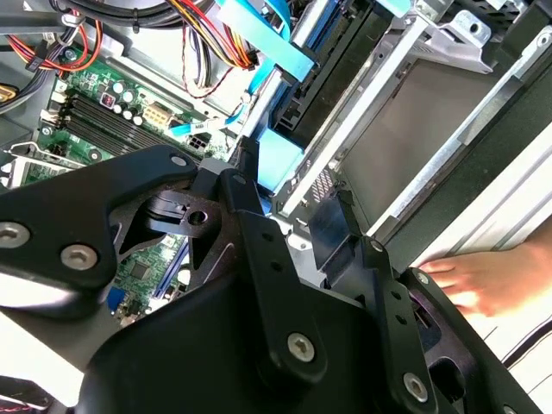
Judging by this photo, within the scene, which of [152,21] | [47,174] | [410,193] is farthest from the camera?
[47,174]

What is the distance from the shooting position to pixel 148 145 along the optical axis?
0.994ft

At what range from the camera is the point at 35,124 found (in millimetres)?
308

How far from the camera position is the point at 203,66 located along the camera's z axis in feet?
0.86

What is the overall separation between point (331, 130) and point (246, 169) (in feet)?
0.19

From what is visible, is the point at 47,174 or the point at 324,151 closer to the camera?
the point at 324,151

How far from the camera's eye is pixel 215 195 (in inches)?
4.31

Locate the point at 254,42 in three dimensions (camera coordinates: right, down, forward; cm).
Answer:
(-0.7, -5.5, 11.5)

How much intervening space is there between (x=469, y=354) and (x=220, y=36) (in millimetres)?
212

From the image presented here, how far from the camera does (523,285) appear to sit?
0.36 metres

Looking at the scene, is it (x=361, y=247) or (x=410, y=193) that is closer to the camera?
(x=361, y=247)

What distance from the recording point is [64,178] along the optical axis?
78 millimetres

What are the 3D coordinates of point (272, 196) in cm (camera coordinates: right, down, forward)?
(-0.1, -0.5, 17.5)

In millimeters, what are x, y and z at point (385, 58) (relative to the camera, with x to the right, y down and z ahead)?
(49, -64, 148)

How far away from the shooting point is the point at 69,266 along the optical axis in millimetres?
61

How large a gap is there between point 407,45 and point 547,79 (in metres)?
0.05

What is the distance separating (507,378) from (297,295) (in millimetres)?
63

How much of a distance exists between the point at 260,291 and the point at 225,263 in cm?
2.2

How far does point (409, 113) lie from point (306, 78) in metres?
0.12

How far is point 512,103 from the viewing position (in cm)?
13.6

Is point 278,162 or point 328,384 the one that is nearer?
point 328,384

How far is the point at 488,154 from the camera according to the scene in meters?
0.14

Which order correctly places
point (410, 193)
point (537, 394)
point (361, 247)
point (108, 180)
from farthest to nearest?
point (537, 394)
point (410, 193)
point (361, 247)
point (108, 180)
